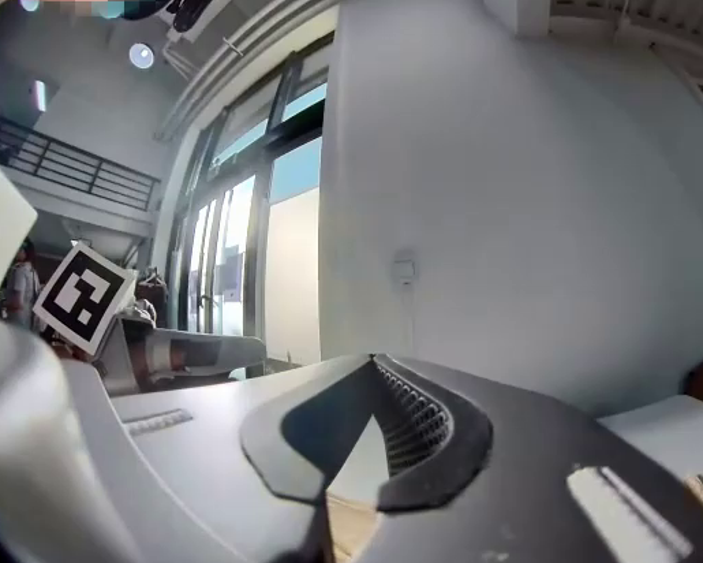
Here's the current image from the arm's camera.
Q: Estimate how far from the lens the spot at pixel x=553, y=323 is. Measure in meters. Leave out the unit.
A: 0.444
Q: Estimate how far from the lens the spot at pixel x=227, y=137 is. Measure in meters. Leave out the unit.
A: 2.347
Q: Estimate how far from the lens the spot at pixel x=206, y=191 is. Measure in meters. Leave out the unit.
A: 2.185
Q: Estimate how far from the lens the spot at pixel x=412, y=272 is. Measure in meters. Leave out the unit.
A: 0.684
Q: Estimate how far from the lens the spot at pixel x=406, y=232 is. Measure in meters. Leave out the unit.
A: 0.700
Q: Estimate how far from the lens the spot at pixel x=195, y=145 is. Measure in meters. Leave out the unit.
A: 2.947
